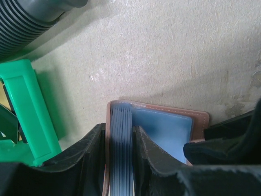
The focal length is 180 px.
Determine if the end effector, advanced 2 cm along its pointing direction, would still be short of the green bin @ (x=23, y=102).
yep
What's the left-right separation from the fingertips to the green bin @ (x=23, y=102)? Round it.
10 cm left
